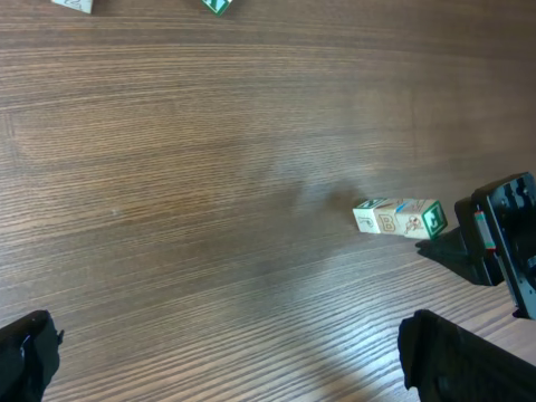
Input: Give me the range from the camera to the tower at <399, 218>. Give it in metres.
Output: 0.363
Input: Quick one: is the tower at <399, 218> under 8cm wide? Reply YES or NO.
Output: YES
